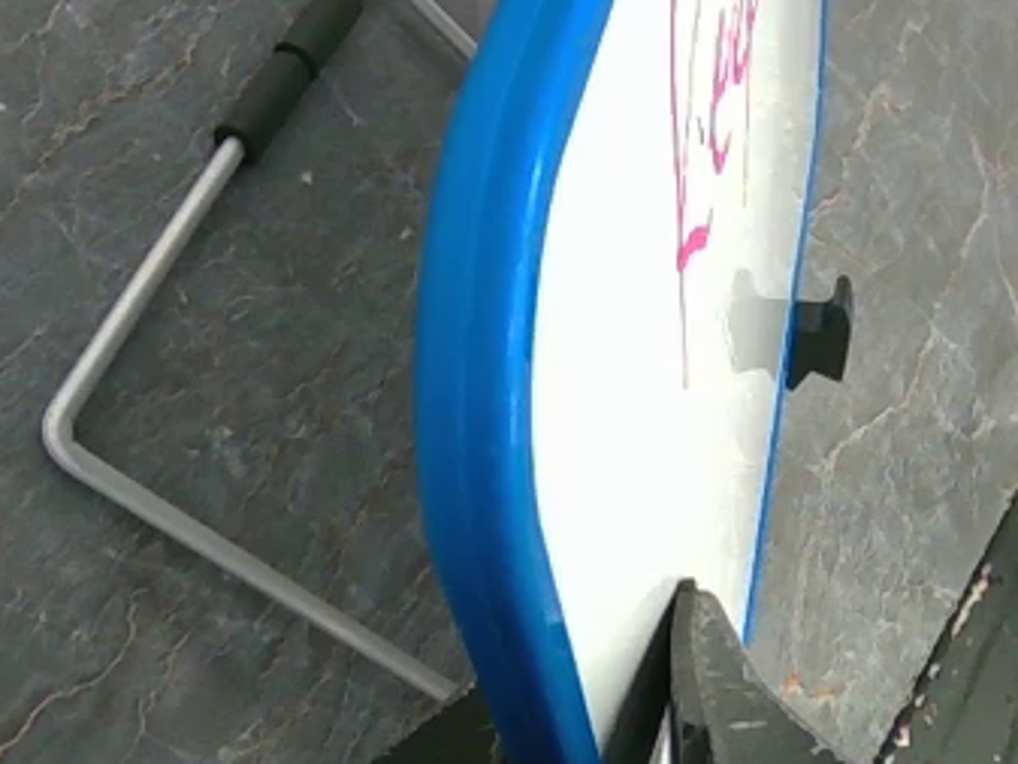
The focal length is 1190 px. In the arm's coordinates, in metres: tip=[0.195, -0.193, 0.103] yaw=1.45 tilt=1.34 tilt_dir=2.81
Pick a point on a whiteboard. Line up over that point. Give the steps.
Whiteboard: pixel (614, 252)
Spot straight below the gripper: (260, 728)
Error right in the picture ~ -0.052 m (measured in the arm's xy plane; from this camera angle, the point appears right of the landing spot)
Error up in the picture ~ 0.004 m
Picture right, in the arm's axes = (cos(yaw), sin(yaw)) = (cos(1.45), sin(1.45)) = (0.121, 0.993)
Picture up, in the arm's axes = (-sin(yaw), cos(yaw)) = (-0.993, 0.121)
Move = error right * picture right + error up * picture up = -0.052 * (0.121, 0.993) + 0.004 * (-0.993, 0.121) = (-0.010, -0.051) m
Goal = tip + move = (0.195, -0.193) + (-0.010, -0.051) = (0.185, -0.244) m
Distance to move = sqrt((-0.010)**2 + (-0.051)**2) = 0.052 m
Lined up to begin with (within 0.02 m)? 0.052 >= 0.02, so no
